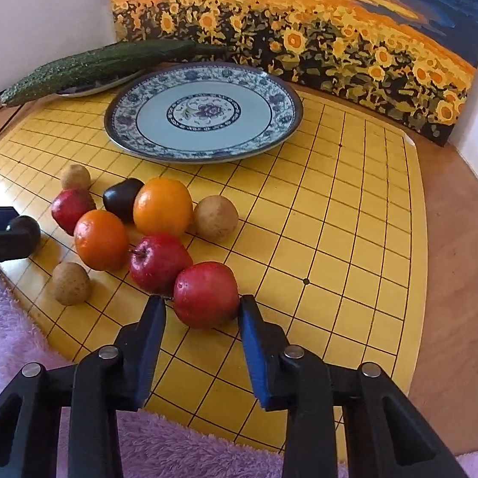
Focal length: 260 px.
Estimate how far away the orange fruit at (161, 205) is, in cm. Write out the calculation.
Real size ≈ 3.2 cm
Endpoints: (133, 205), (192, 207)
Size in pixels = √((192 − 133)² + (207 − 205)²) = 59 px
Depth = focal length × real size / size in pixels = 260 × 3.2 / 59 = 14.1 cm
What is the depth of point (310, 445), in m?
0.039
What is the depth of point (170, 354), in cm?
12.2
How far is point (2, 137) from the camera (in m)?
0.261
